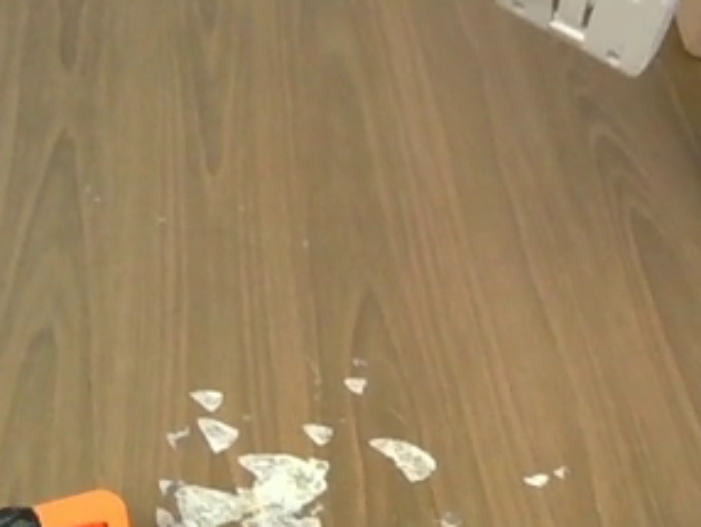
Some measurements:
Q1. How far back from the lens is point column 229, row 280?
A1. 44.0 cm.

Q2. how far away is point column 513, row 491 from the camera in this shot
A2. 36.9 cm.

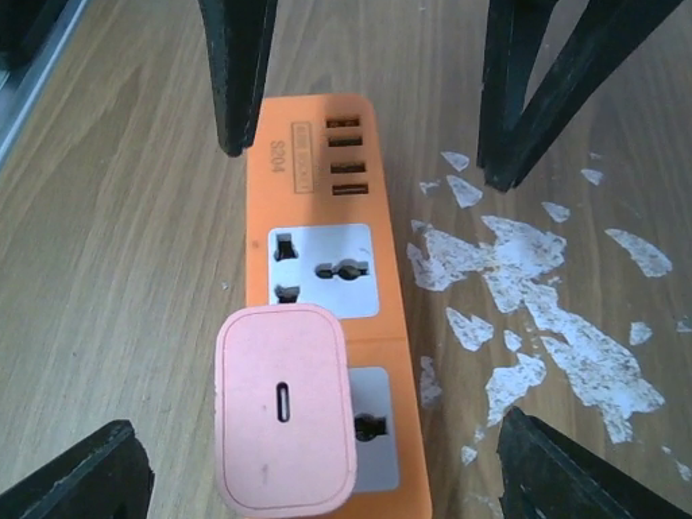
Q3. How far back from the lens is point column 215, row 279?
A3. 19.9 cm.

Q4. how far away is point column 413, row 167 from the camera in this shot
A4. 23.0 cm.

